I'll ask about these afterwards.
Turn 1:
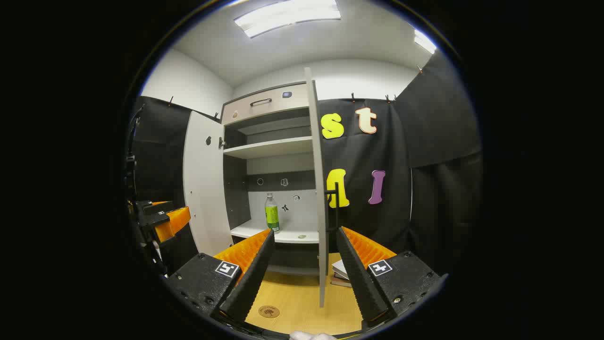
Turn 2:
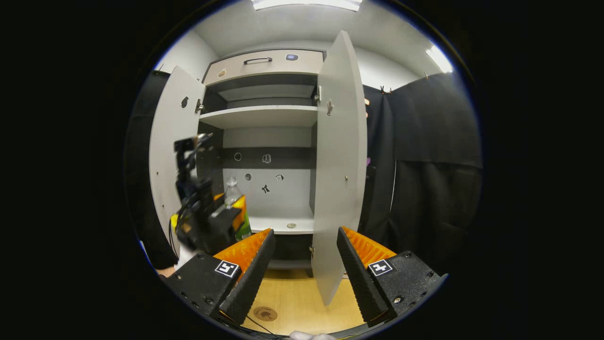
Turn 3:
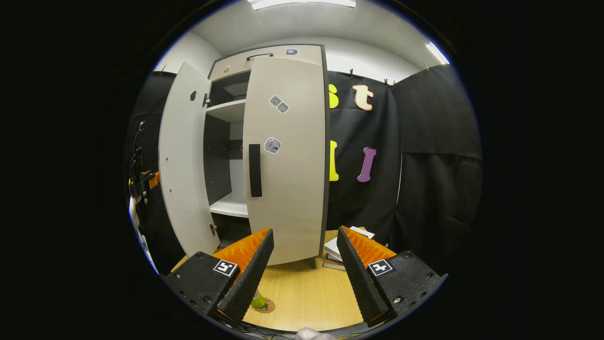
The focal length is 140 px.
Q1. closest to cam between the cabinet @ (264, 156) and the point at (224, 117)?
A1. cabinet @ (264, 156)

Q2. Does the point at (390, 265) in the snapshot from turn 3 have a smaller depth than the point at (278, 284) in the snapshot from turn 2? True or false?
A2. True.

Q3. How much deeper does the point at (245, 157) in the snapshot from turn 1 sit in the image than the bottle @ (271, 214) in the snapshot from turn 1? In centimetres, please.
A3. 13.0

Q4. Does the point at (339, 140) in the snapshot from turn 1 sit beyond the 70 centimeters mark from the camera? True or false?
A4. True.

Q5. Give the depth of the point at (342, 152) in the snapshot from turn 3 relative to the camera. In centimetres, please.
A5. 98.4

